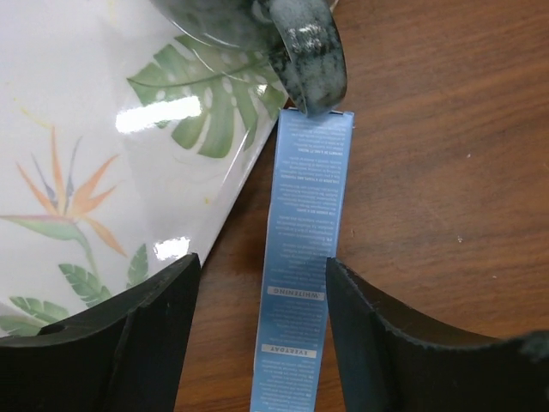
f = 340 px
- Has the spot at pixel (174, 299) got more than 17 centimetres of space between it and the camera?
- no
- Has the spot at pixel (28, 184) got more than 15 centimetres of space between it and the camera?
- yes
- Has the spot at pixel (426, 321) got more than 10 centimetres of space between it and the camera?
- no
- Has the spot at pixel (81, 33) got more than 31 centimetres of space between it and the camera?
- no
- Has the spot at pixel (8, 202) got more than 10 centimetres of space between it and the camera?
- yes
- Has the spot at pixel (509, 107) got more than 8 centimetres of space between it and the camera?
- yes
